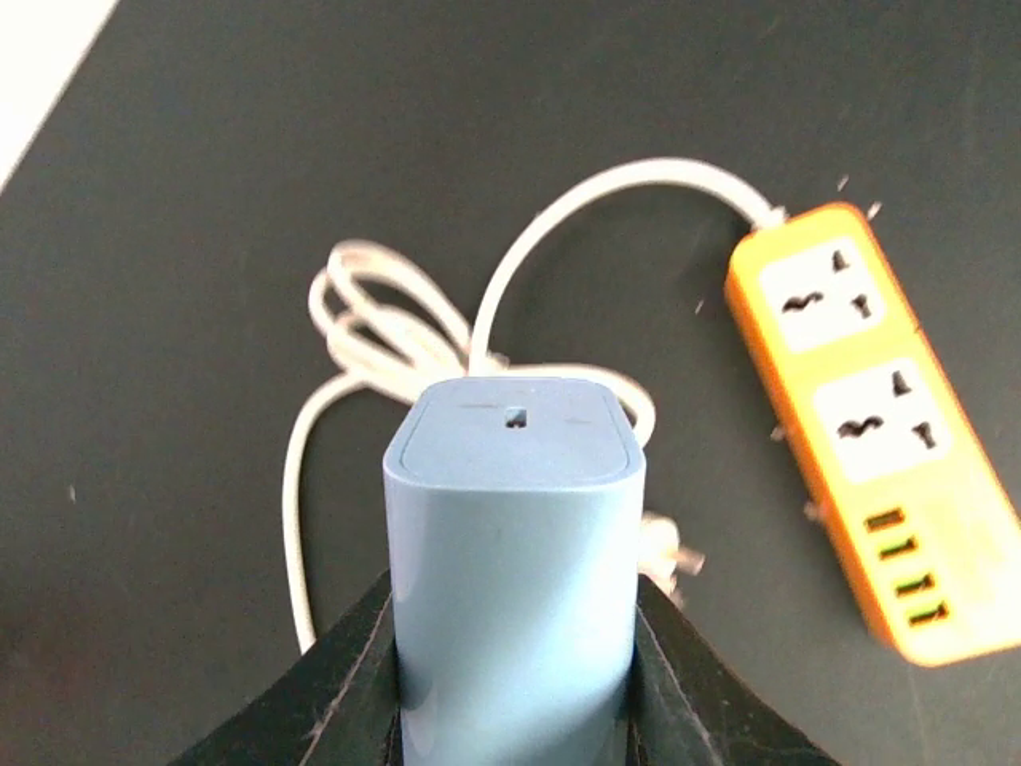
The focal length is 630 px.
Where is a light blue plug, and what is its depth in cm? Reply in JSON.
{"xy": [516, 474], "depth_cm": 6.8}
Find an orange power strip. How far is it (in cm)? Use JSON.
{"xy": [919, 519], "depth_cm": 20.5}
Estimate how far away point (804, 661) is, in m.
0.23
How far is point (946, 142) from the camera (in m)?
0.25
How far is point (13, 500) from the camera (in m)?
0.37
